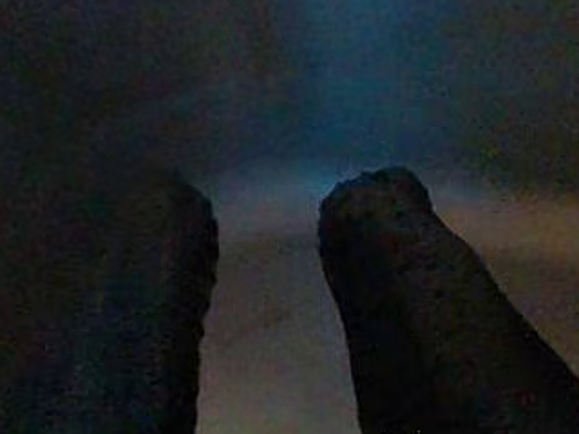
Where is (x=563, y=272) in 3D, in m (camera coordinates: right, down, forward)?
(0.120, 0.024, 0.338)

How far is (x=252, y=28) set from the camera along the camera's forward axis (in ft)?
1.05

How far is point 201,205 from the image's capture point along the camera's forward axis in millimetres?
98

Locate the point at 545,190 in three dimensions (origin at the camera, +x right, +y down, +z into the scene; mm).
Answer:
(113, -12, 335)

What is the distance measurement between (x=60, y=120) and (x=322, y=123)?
12.4cm

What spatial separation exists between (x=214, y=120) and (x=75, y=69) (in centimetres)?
7.6

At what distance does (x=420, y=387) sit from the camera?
0.07 m

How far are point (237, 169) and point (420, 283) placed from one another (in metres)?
0.28

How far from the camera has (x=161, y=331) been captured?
0.07 m

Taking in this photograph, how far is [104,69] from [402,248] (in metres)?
0.24

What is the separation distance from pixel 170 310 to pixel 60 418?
1.6cm

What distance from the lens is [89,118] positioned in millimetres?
300

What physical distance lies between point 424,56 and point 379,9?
0.03 m

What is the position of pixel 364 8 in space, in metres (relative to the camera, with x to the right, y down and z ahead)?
(0.032, -0.090, 0.309)

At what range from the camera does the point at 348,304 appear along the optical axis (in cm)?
8.9

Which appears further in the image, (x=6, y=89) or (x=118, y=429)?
(x=6, y=89)

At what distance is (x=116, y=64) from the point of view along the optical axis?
0.30m

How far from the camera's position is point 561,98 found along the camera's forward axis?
0.31m

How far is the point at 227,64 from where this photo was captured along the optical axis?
12.89 inches
